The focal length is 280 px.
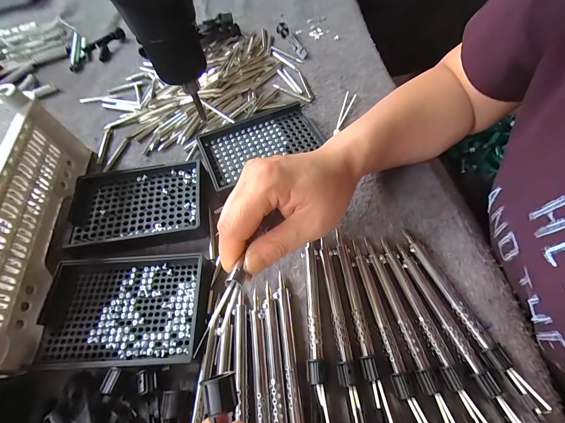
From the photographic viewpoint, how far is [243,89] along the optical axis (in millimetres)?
398

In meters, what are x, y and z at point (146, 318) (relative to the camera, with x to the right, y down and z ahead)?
(-0.118, 0.093, 0.242)

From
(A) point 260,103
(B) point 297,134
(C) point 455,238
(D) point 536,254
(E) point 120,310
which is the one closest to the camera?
(D) point 536,254

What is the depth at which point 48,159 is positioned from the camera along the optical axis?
299 millimetres

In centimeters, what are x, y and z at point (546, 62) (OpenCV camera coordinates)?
(21.0, -11.8, 22.1)

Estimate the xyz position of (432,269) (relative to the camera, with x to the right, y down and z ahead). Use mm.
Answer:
(138, 54, 256)

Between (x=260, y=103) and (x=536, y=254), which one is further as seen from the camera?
(x=260, y=103)

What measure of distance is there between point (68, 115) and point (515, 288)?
0.586 m

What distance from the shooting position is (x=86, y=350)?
23.1cm

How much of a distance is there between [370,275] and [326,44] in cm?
38.9

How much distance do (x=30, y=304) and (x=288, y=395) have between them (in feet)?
0.798

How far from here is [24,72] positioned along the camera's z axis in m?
0.465

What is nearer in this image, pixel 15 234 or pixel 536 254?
pixel 536 254

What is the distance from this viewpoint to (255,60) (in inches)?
16.98

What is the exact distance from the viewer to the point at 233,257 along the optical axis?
0.187 meters

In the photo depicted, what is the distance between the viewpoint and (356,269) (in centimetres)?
26.3

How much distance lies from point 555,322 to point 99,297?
374 millimetres

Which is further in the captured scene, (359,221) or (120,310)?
(359,221)

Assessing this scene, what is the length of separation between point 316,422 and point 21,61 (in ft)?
2.207

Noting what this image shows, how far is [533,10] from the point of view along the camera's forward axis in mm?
218

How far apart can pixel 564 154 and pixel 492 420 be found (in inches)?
7.86

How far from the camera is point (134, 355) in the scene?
0.226 metres

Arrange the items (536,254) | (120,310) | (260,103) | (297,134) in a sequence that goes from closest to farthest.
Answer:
(536,254) < (120,310) < (297,134) < (260,103)
